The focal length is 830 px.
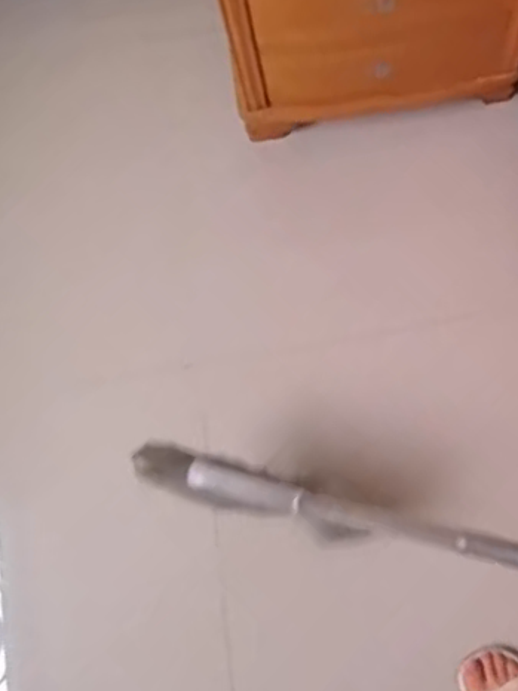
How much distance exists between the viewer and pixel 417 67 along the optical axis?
4.198ft

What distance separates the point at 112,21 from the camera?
1901 millimetres

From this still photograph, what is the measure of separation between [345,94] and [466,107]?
0.778 feet

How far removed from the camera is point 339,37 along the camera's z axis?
3.909ft

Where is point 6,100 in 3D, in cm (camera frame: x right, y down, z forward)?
(-55.5, -55.8, 198.7)

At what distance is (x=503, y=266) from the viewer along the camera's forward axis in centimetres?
149.4

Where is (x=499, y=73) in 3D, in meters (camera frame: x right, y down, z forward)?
(0.397, -0.448, 1.316)

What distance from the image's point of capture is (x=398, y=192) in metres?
1.492

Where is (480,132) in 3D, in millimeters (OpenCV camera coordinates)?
(394, -377, 1424)

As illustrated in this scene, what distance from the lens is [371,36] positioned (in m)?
1.191

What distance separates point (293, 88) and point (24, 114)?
92.9 cm

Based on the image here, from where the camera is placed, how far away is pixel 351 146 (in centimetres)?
145.4

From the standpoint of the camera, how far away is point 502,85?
1.351 metres

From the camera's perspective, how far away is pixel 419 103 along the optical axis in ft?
4.519
